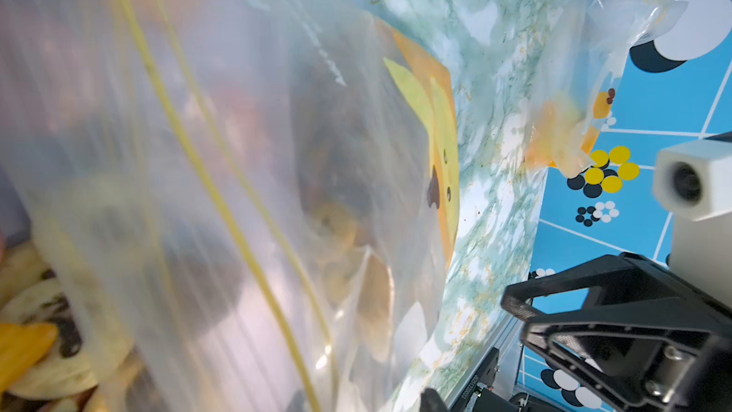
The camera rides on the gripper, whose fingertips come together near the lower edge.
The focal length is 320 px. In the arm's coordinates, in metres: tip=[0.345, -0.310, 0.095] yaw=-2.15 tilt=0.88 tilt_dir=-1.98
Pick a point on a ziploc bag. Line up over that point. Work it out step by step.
Ziploc bag: pixel (626, 4)
Where the gripper would land: (230, 310)
Gap right in the picture: about 0.396 m
Gap up in the picture: about 0.171 m
Picture right, in the arm's axes = (cos(yaw), sin(yaw)) = (cos(-2.15), sin(-2.15)) = (-0.547, -0.837)
Picture up, in the arm's axes = (-sin(yaw), cos(yaw)) = (0.837, -0.547)
Move = gap right * picture right + gap up * picture up = 0.396 * (-0.547, -0.837) + 0.171 * (0.837, -0.547) = (-0.073, -0.425) m
Goal = tip + move = (0.345, -0.310) + (-0.073, -0.425) = (0.272, -0.735) m
Distance to move = sqrt((-0.073)^2 + (-0.425)^2) = 0.431 m
Lined up to begin with (within 0.02 m)? 0.431 >= 0.02, so no
